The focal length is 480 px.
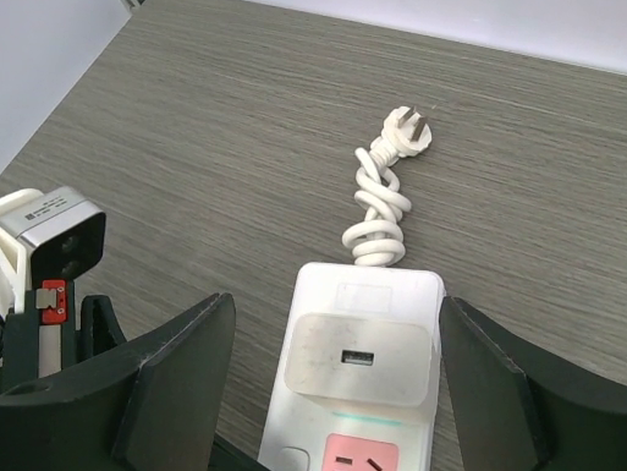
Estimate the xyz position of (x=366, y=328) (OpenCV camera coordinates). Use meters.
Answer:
(0.020, 0.034, 0.176)

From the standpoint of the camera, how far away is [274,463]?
0.22 m

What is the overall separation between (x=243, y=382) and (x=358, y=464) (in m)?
0.09

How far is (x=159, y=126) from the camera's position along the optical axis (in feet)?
1.25

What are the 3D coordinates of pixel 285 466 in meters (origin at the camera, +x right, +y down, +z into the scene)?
(-0.013, 0.105, 0.215)

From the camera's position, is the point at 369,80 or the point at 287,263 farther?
the point at 369,80

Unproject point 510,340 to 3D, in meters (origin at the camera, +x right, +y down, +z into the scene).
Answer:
(0.042, 0.023, 0.100)

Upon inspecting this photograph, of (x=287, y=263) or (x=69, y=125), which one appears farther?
(x=69, y=125)

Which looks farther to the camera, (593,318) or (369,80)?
(369,80)

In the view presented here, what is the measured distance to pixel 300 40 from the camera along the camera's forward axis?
0.38 metres

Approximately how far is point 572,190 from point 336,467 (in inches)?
7.81

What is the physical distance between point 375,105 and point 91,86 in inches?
10.06

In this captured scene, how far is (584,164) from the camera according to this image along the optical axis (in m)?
0.27

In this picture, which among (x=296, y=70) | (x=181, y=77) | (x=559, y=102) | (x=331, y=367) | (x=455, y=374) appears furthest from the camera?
(x=181, y=77)

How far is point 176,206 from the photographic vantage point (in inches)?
13.44

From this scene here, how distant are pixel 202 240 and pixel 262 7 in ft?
0.71

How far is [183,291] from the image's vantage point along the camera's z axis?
1.013 ft

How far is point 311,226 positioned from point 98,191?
0.17 m

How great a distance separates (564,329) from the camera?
0.23m

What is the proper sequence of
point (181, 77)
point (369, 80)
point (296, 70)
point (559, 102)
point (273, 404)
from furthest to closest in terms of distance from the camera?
point (181, 77) > point (296, 70) > point (369, 80) > point (559, 102) > point (273, 404)

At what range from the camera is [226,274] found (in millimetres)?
305

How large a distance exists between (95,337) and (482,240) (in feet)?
0.66

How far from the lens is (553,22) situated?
0.30 m
